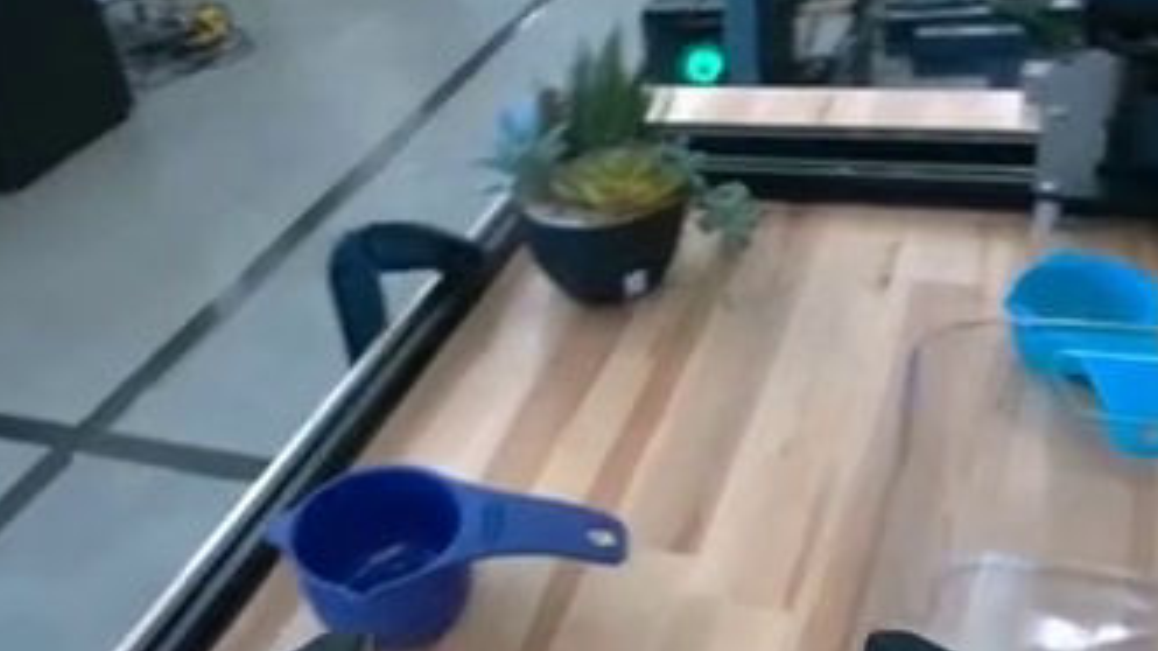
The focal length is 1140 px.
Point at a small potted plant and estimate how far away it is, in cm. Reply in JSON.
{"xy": [603, 180], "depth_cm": 61.8}
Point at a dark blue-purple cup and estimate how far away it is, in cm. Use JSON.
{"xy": [386, 537], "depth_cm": 50.4}
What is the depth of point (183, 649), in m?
0.478
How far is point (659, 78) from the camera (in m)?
2.013
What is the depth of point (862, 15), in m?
2.367
